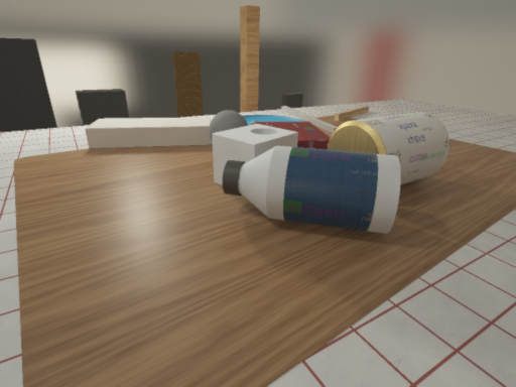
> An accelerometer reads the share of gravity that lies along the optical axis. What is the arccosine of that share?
66 deg
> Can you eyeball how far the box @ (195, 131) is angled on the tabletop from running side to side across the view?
10 deg
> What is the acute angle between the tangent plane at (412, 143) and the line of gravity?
30 deg
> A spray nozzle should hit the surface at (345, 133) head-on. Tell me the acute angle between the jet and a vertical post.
89 deg
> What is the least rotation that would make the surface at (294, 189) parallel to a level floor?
75 deg
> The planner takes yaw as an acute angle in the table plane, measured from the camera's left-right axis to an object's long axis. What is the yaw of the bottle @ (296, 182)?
14 deg
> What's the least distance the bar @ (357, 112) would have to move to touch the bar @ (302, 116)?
0.055 meters
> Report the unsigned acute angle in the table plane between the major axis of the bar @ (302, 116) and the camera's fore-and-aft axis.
18 deg
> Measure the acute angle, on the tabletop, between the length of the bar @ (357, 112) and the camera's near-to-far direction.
41 deg
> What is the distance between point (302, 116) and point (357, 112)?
0.150 meters
